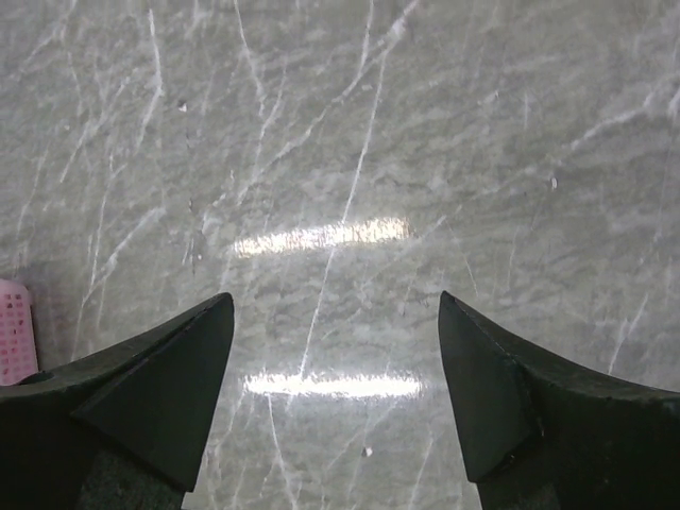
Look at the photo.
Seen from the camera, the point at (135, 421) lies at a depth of 3 inches.
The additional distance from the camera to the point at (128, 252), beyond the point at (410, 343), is 4 inches.
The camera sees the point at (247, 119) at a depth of 16 inches.
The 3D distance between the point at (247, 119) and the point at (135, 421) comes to 15 inches.
